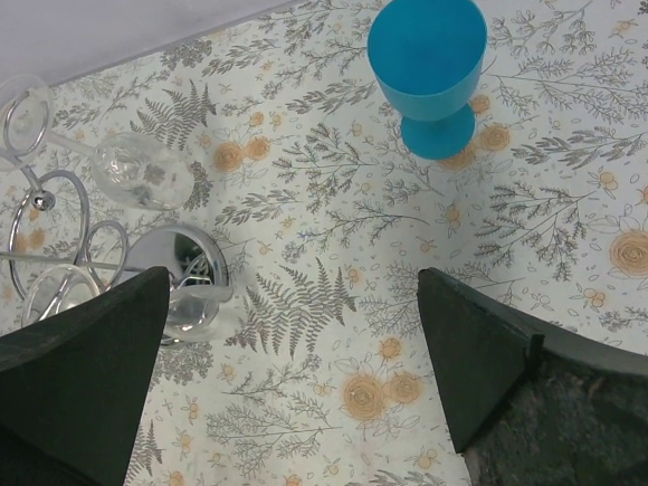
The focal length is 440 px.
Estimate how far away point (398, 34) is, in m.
0.33
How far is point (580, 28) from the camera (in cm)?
42.9
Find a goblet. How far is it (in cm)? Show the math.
Location: (428, 36)
Opposite edges: (371, 64), (477, 79)
Size in the image = sqrt((477 - 371)**2 + (79 - 64)**2) = 107 px
Real size ~ 7.5 cm
Depth = focal length * real size / size in the image = 440 * 7.5 / 107 = 30.8 cm
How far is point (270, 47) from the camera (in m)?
0.55
